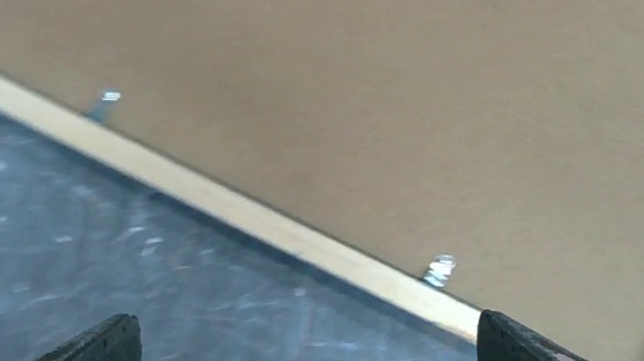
Prompt: left/right distance from the fingertips to the small metal fastener at (437,273)
Round it.
Response: 6 centimetres to the right.

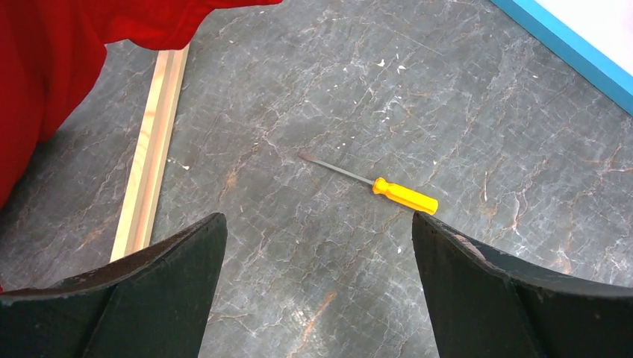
Prompt: left/right distance from the fingertips to the yellow-handled screwdriver at (403,195)
Round it.
Response: 9 centimetres to the right.

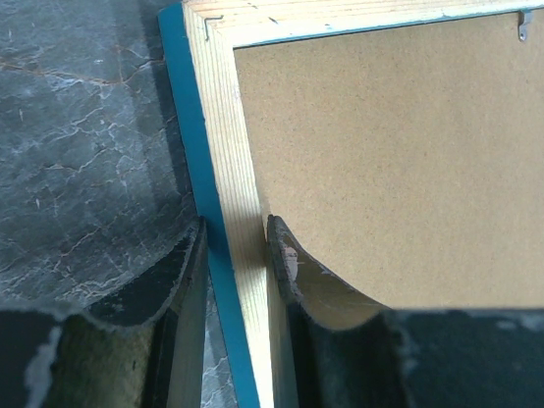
Prompt: left/right distance from the fingertips to the small metal fastener at (525,16)
Round it.
Response: 16 centimetres to the right.

